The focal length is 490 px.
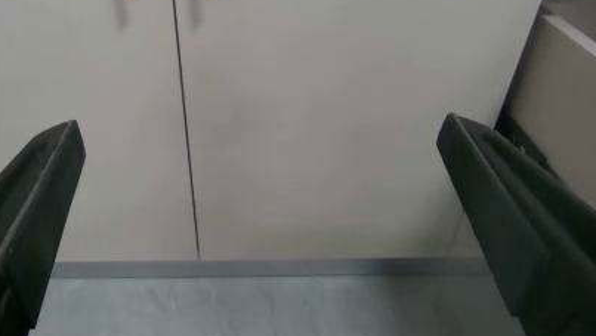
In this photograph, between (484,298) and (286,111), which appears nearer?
(286,111)

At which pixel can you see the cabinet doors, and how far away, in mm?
(185,46), 529 mm

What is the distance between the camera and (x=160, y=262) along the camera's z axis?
0.82 metres

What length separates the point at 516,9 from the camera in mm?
558

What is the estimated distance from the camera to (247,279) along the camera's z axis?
2.811 feet

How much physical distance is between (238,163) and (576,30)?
41.2cm

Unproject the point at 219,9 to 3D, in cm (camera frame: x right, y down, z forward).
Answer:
(-8.5, -17.1, 50.8)

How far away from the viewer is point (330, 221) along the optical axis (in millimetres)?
735

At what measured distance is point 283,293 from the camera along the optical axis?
0.84 metres

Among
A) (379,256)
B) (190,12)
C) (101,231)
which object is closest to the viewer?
(190,12)

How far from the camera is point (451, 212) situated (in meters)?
0.75

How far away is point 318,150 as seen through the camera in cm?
64.8

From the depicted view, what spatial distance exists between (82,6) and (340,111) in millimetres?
326

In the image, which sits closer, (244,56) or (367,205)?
(244,56)

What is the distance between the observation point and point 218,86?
0.57m

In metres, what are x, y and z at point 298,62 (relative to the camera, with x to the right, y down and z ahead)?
(-0.002, -0.122, 0.563)

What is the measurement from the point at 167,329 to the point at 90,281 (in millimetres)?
172

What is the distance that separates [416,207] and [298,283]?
0.836ft
